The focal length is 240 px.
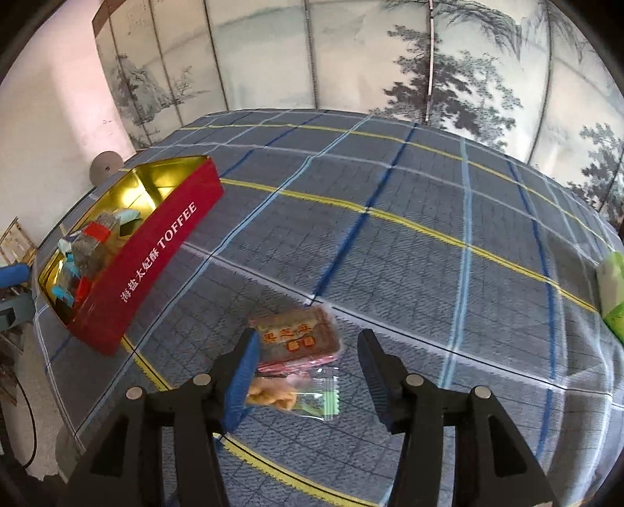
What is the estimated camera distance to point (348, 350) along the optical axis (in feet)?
0.46

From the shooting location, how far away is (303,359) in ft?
0.39

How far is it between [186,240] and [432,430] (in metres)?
0.25

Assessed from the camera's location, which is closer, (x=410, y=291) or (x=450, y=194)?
(x=410, y=291)

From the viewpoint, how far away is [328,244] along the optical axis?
198mm

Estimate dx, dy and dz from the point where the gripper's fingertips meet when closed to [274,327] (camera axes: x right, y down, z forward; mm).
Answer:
(-19, -4, 1)

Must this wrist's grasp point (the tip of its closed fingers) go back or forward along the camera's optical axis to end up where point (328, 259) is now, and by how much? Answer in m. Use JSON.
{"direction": "forward", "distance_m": 0.059}

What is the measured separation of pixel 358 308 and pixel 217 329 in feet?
0.33

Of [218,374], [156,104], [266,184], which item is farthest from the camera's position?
[156,104]

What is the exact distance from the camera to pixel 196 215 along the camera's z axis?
230 mm

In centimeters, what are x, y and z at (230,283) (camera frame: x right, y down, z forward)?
(-6.0, 1.1, 18.1)

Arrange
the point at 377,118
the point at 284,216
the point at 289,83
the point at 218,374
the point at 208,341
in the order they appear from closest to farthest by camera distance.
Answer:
1. the point at 218,374
2. the point at 208,341
3. the point at 284,216
4. the point at 377,118
5. the point at 289,83

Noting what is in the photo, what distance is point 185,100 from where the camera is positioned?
1059mm

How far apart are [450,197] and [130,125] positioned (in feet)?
7.79

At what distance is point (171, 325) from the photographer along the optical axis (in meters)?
0.16

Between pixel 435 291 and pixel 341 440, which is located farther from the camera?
pixel 435 291

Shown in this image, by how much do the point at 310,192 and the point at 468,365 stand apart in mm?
219

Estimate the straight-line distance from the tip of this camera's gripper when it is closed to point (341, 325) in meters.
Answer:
0.03

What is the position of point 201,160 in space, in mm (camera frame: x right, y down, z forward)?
(-125, -130, 244)

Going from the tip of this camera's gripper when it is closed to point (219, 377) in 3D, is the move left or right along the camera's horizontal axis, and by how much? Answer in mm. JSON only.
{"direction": "left", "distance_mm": 33}

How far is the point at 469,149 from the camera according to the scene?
0.33 meters

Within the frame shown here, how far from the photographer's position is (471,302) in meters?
0.15

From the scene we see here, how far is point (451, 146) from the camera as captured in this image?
0.33 m

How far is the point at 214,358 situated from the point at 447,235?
218 mm

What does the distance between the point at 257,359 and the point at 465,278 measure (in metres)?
0.17

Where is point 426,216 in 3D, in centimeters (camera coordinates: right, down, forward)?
(11.8, -5.2, 21.2)

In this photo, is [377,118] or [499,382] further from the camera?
[377,118]
